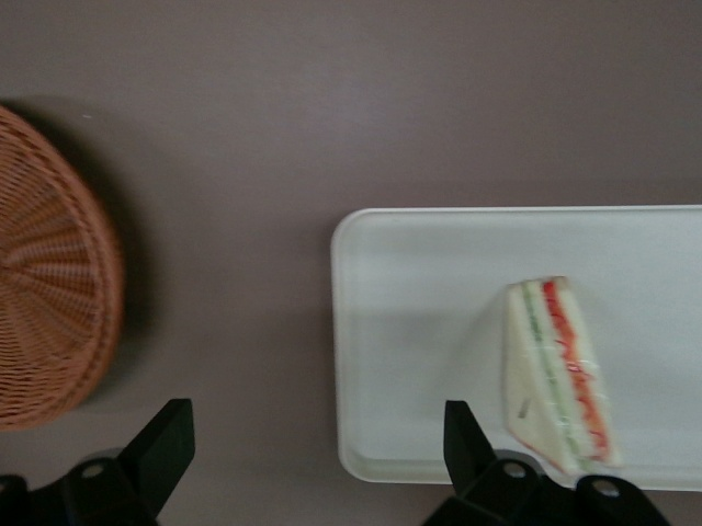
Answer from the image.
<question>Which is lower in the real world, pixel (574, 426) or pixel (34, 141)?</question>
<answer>pixel (34, 141)</answer>
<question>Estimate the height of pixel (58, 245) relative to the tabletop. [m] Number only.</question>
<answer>0.015</answer>
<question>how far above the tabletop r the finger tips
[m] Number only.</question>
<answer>0.214</answer>
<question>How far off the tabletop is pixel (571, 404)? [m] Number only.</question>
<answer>0.081</answer>
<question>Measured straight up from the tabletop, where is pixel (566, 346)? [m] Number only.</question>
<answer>0.050</answer>
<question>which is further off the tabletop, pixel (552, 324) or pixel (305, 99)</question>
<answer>pixel (552, 324)</answer>
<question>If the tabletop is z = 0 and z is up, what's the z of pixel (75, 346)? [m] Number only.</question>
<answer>0.017</answer>
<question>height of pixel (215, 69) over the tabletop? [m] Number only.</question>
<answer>0.000</answer>
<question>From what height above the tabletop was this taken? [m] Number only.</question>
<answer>0.358</answer>
